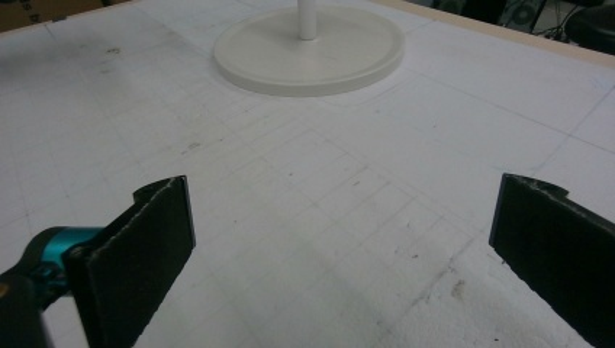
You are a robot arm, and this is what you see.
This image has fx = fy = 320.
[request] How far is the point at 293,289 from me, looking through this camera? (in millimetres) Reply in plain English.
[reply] From the viewpoint of this photo, the point at 293,289 is 157mm away.
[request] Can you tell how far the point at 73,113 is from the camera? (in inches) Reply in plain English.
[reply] Seen from the camera, the point at 73,113 lies at a depth of 11.2in.
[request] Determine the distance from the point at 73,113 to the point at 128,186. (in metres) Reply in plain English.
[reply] As the crow flies, the point at 73,113 to the point at 128,186 is 0.131m.
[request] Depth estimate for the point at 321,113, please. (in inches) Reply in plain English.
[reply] From the viewpoint of this photo, the point at 321,113 is 10.4in away.
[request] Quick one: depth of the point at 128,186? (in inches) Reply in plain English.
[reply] The point at 128,186 sits 8.5in from the camera.
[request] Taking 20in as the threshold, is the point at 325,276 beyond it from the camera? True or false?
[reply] False
